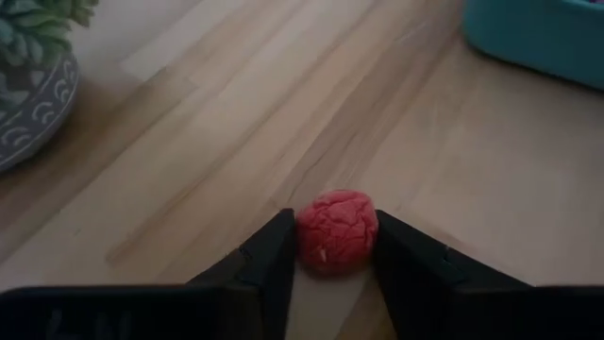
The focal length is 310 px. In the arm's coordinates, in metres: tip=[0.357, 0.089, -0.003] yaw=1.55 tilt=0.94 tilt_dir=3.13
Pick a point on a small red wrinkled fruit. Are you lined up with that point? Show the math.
Small red wrinkled fruit: at (337, 231)
Going straight down, the gripper lands at: (332, 226)
Error right in the picture ≈ 0.000 m
Error up in the picture ≈ -0.008 m
Picture right, in the arm's axes = (cos(yaw), sin(yaw)) = (cos(1.55), sin(1.55)) = (0.021, 1.000)
Picture up, in the arm's axes = (-sin(yaw), cos(yaw)) = (-1.000, 0.021)
Move = error right × picture right + error up × picture up = 0.000 × (0.021, 1.000) + (-0.008) × (-1.000, 0.021) = (0.008, 0.000) m
Target = tip + move = (0.357, 0.089) + (0.008, 0.000) = (0.365, 0.089) m
Distance to move = √(0.008² + 0.000²) = 0.008 m
Lined up (within 0.02 m)? 0.008 < 0.02, so yes
